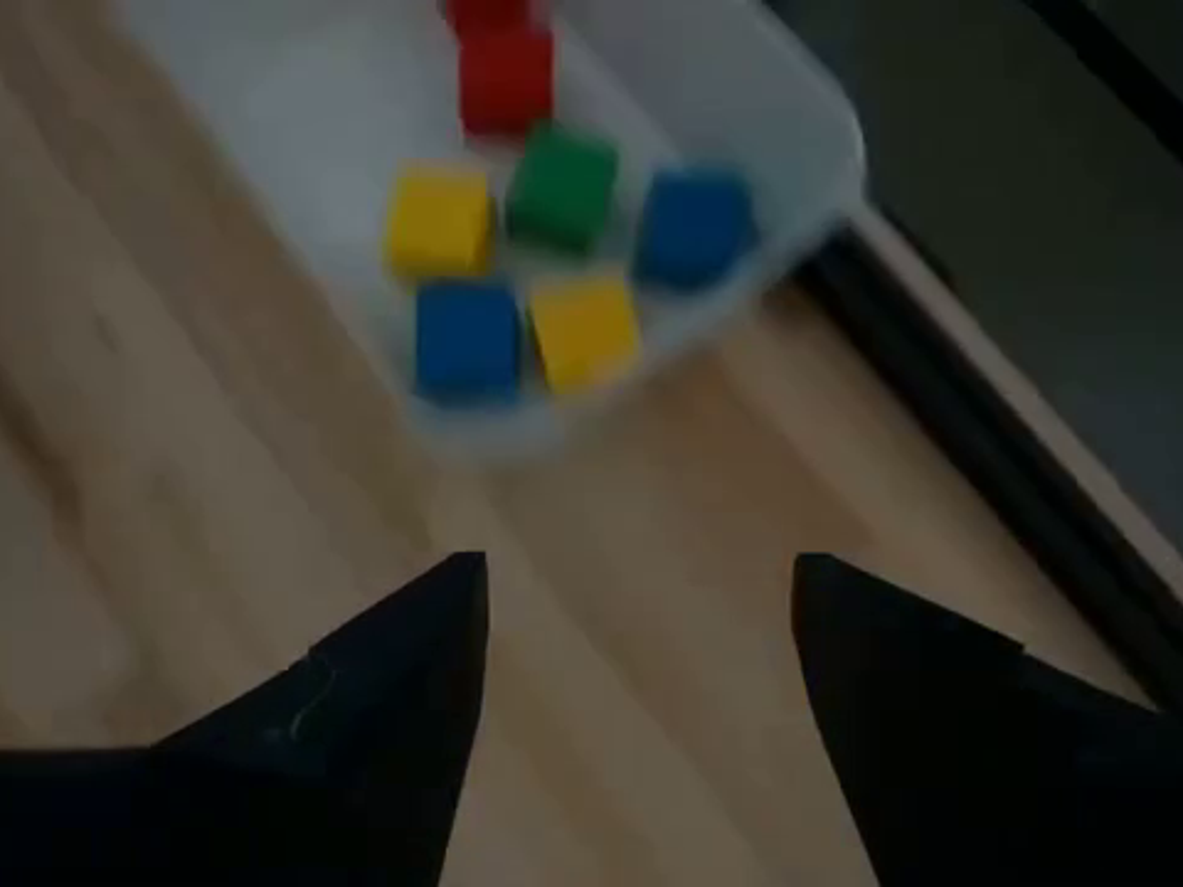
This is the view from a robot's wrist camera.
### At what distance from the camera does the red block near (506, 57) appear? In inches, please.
around 10.0 inches

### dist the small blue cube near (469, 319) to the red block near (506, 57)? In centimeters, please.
around 8.8 centimeters

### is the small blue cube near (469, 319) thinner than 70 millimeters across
yes

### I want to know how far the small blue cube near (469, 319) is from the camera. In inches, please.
around 9.2 inches

